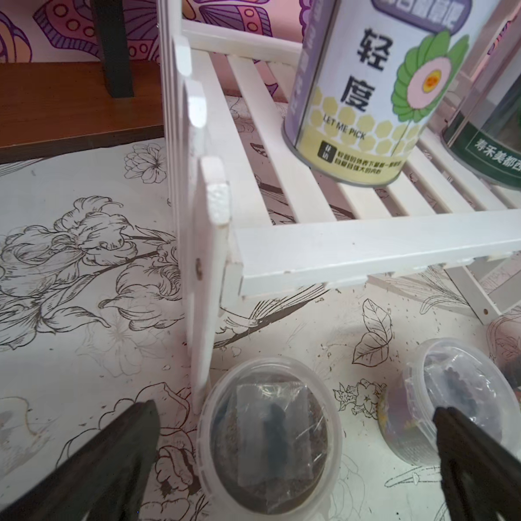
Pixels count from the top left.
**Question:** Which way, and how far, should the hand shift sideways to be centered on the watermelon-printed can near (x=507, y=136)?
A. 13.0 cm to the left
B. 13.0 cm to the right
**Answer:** B

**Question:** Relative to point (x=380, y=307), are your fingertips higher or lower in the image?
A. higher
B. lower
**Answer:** B

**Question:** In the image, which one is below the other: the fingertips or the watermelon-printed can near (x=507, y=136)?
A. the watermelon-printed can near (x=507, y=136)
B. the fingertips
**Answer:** B

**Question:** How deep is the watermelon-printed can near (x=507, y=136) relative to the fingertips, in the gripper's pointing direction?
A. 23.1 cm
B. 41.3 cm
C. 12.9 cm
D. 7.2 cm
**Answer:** C

